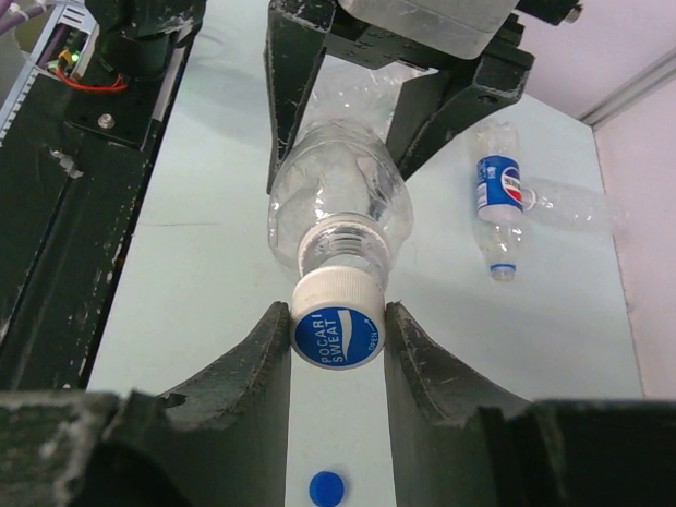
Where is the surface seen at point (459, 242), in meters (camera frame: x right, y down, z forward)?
(0.159, -0.014, 0.613)

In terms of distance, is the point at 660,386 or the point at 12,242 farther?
the point at 660,386

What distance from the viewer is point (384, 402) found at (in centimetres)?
48.1

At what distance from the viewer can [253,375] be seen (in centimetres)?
9.0

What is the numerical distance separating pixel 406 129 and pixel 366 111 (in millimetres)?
377

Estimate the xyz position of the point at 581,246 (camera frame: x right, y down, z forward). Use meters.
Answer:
(0.381, -0.010, 0.728)

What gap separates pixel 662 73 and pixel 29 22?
2.988 feet

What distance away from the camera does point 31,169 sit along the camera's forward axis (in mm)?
409

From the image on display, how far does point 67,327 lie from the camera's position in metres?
0.379

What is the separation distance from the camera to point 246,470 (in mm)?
81

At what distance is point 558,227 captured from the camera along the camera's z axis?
719 mm

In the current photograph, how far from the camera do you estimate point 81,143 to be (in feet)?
1.441

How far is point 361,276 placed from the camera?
0.139 m

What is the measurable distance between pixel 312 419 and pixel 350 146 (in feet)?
1.065

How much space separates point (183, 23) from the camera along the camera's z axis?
1.377 ft

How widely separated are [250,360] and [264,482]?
0.026 metres

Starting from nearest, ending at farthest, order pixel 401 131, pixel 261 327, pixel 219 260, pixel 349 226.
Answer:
pixel 261 327 → pixel 349 226 → pixel 401 131 → pixel 219 260

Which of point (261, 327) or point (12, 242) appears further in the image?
point (12, 242)

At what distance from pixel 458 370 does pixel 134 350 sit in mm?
369

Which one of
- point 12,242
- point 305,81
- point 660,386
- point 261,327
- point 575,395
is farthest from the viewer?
point 660,386

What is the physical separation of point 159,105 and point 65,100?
0.087 meters

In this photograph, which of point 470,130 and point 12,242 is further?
point 470,130

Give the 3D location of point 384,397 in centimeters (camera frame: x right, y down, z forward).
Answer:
(4.8, 14.9, 48.3)
